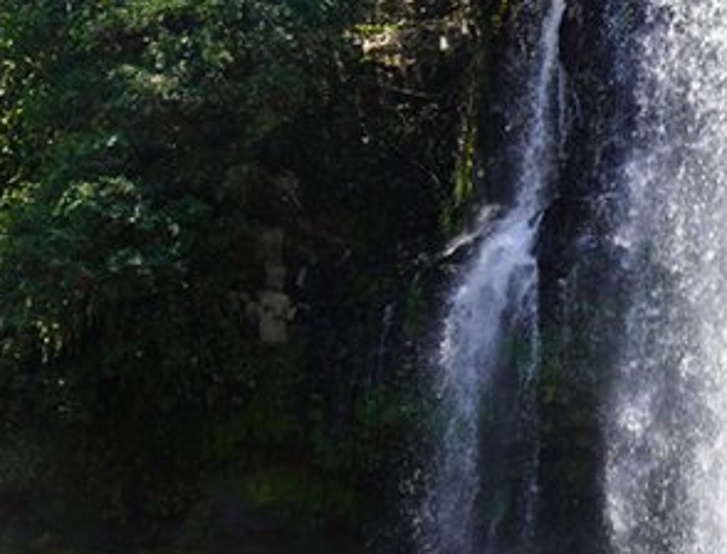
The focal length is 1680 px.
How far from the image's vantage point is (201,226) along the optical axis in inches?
1027

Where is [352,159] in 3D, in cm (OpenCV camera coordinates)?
(-20, -202, 2925)

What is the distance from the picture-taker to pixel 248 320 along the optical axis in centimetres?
2733

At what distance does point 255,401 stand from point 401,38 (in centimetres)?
782

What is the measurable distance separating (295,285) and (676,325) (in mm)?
6789

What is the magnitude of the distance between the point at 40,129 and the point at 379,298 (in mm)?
6335

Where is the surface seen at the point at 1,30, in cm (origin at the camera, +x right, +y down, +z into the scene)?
(-630, -428, 2908)

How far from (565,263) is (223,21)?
22.0 feet

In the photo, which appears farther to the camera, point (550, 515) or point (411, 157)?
point (411, 157)

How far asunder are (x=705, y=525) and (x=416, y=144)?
9.87 m

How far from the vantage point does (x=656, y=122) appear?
25624mm

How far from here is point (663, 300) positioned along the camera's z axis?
2447 cm

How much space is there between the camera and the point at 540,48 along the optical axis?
2802 centimetres

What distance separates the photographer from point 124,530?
2720cm

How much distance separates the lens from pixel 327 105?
28754 mm

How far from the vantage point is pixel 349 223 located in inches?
1139

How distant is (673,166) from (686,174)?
0.27m

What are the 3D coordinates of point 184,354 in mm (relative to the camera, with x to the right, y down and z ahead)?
(-2781, 1207, 25969)

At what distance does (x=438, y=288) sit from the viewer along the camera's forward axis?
2648 centimetres
